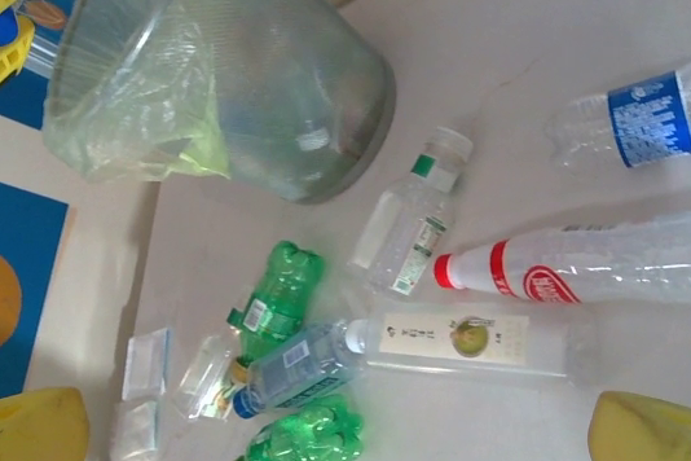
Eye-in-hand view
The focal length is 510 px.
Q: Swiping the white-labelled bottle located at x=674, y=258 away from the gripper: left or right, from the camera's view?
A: right
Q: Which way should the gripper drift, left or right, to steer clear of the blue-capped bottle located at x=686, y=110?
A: left
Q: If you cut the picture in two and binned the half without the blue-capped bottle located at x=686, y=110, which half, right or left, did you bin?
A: left
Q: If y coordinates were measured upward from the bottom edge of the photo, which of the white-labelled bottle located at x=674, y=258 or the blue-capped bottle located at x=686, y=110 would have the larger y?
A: the blue-capped bottle
